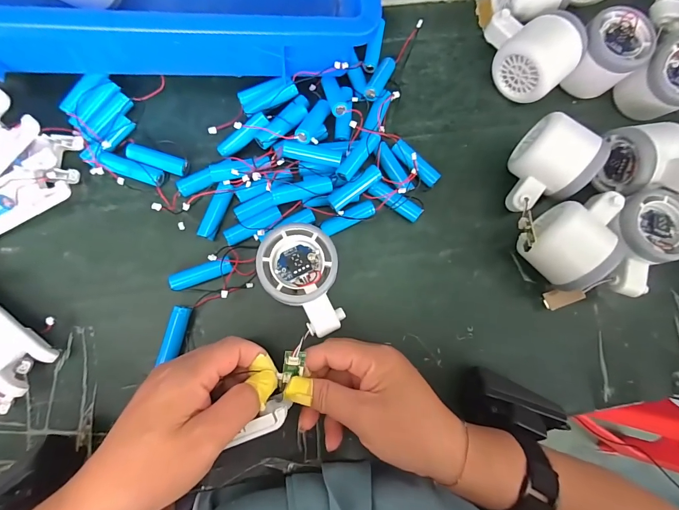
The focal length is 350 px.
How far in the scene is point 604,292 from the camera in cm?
32.4

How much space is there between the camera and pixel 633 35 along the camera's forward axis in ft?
1.03

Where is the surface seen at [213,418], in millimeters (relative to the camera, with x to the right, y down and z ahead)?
(-73, 95, 204)

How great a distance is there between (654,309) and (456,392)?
0.20 m

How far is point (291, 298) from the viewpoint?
0.25 metres

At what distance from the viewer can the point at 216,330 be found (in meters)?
0.29

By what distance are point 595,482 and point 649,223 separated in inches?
8.05

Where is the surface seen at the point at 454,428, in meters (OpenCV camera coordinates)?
(0.075, 0.114, 0.232)

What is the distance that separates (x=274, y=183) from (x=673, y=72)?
359mm

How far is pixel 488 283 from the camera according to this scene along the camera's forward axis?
0.32 metres

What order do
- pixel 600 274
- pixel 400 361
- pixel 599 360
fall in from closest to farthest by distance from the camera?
1. pixel 400 361
2. pixel 600 274
3. pixel 599 360

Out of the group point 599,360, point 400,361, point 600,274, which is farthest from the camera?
point 599,360

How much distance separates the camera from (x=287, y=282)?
25.4 cm

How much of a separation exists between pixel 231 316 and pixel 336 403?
0.12m

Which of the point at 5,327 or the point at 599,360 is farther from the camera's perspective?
the point at 599,360

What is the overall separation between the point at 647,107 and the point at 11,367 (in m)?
0.58

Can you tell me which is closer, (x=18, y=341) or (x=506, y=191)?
(x=18, y=341)

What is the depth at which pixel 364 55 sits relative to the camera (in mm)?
327

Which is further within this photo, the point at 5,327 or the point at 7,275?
the point at 7,275

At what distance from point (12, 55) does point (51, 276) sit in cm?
17.6

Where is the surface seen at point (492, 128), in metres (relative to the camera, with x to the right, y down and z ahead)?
(0.149, -0.123, 0.344)

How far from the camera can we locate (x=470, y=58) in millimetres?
352

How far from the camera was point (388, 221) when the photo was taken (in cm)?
31.8
